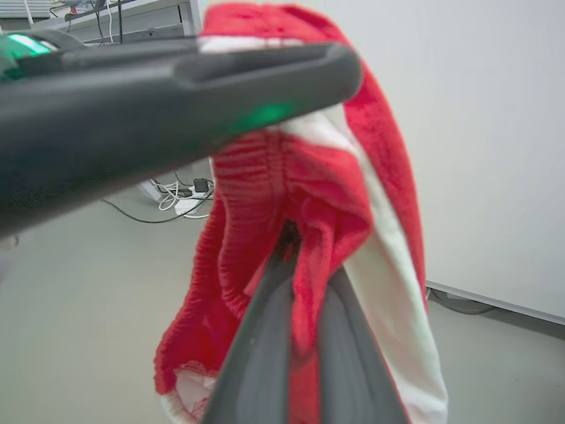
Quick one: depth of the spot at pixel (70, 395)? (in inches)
Estimated at 24.3 inches.
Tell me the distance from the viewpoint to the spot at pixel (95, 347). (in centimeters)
72.3 centimeters.
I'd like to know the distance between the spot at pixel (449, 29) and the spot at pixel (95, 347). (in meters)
Around 1.009 meters, point to point.
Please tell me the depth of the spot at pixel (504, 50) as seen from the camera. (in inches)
The camera is 16.5 inches from the spot at pixel (504, 50).
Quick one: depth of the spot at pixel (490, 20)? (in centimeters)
The camera is 41.2 centimeters from the spot at pixel (490, 20).
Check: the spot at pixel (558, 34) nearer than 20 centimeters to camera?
No
